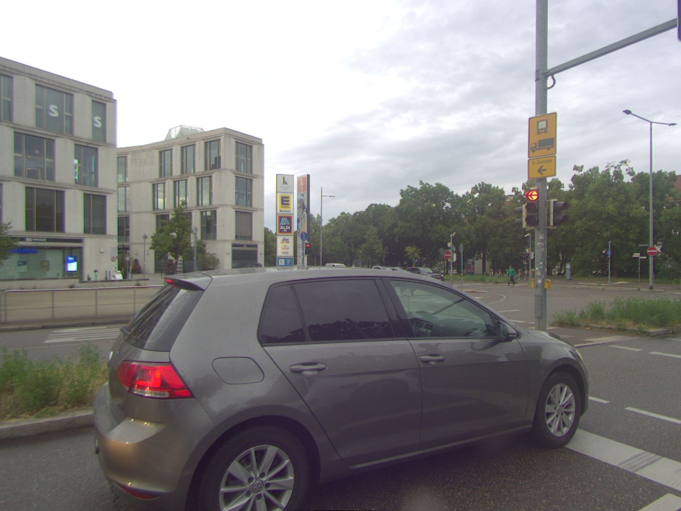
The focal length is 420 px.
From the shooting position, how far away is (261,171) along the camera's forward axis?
52.9 m

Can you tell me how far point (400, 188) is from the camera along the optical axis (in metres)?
65.3

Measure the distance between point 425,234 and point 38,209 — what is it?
48.9m

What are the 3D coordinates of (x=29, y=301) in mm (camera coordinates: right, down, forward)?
(-12429, 1769, 16613)

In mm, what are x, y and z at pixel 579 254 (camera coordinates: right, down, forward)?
(28707, -69, 50508)

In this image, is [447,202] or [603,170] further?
[447,202]

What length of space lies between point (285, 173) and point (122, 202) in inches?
1176

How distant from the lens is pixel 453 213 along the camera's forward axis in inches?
2494

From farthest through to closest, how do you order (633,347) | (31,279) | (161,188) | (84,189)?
(161,188), (84,189), (31,279), (633,347)

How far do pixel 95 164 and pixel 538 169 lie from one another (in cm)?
3822

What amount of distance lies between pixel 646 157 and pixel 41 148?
45481mm

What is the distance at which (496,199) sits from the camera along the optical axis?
62169 mm

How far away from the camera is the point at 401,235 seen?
7430cm

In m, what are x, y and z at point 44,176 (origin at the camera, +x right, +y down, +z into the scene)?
(-24.00, -6.10, 33.75)

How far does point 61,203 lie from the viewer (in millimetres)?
34716

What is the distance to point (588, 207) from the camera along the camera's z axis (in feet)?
160

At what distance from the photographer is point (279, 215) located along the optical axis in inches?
1544

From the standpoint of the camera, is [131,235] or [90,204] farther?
[131,235]

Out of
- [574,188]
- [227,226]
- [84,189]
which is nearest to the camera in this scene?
[84,189]

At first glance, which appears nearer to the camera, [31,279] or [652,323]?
[652,323]

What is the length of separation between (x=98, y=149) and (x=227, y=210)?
14725 millimetres

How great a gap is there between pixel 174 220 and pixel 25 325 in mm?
10475

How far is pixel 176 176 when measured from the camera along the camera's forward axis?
5231 centimetres
